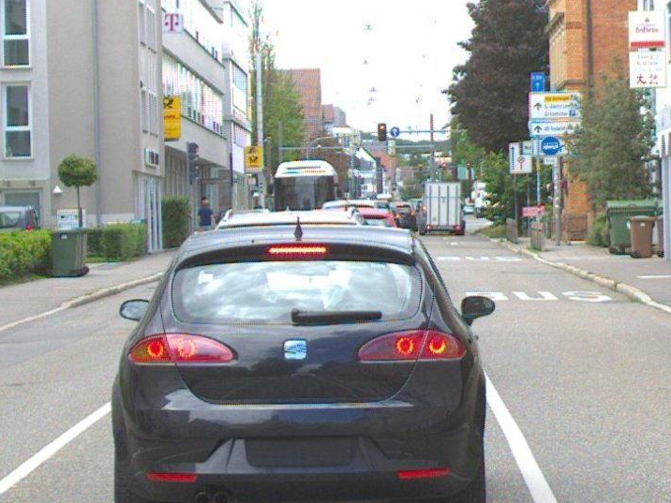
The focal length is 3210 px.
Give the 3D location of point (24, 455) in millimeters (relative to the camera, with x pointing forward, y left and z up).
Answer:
(20110, 1943, -1266)

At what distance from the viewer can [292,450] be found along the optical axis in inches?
548

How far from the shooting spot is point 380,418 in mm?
13868

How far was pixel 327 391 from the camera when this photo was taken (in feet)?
45.8

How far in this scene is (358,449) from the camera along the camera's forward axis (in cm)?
1388

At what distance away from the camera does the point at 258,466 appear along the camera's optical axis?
44.9 ft

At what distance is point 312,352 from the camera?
45.8ft

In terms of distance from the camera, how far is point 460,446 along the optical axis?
551 inches

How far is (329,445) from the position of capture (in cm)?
1398

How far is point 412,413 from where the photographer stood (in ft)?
45.8

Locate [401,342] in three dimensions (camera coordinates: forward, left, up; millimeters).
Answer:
(13875, -287, -389)
